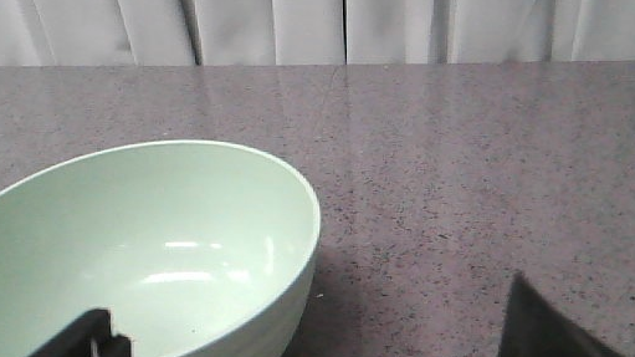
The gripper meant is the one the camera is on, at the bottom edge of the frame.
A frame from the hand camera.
How far do I shift left or right to line up with the bowl @ <183, 236>, in centimetres? Use signs: + is left.
+8.3

Give me the range from the camera to the bowl @ <183, 236>. I need it in centimetres.
41.2

